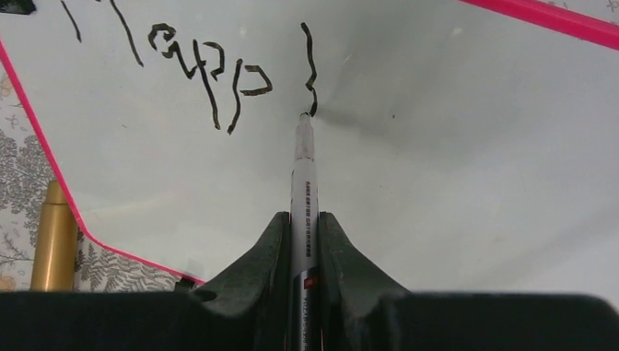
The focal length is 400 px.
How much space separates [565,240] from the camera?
196mm

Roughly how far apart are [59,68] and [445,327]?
0.231 meters

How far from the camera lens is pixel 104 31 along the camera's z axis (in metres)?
0.177

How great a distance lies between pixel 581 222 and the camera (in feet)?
0.603

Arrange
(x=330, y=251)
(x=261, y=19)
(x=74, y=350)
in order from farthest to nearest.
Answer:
(x=261, y=19) > (x=330, y=251) > (x=74, y=350)

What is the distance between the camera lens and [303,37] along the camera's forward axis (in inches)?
6.04

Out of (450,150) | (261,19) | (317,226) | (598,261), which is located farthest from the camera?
(598,261)

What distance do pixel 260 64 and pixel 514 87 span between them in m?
0.100

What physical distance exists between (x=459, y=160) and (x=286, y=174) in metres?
0.089

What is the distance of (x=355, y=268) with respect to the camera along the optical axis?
9.0 centimetres

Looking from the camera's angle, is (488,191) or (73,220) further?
(73,220)

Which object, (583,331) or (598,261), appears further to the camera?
(598,261)

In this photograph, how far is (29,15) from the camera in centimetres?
17.8

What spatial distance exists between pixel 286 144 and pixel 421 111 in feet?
0.224

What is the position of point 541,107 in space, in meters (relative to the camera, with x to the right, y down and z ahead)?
(0.086, -0.025, 0.147)

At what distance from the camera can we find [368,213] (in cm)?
22.1

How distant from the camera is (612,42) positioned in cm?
12.4

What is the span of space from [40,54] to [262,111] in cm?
12.0

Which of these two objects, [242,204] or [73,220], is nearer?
[242,204]

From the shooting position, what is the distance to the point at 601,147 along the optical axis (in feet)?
0.500

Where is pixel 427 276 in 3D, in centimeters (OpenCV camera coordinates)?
(7.5, 6.4, 25.2)

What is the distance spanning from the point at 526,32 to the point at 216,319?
134 millimetres

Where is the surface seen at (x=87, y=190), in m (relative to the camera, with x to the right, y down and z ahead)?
(-0.162, 0.011, 0.289)
